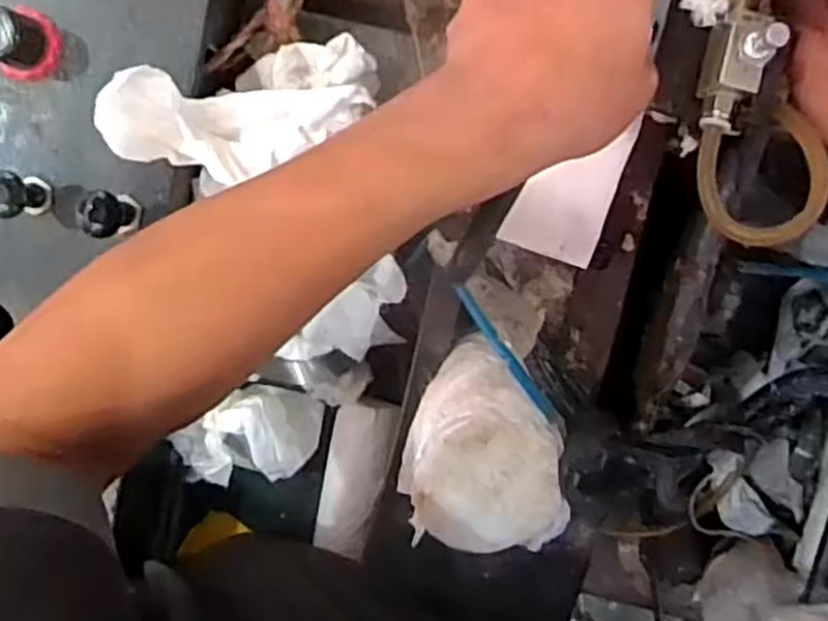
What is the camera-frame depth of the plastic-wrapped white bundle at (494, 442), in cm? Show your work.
Edges: (476, 333), (476, 553)
Real size parallel to the image plane ~ 12.0 cm
Size in the image = 553 - 333 = 220 px
Focal length ~ 800 px
Distance = focal length * real size / size in the image = 800 * 12.0 / 220 = 43.6 cm
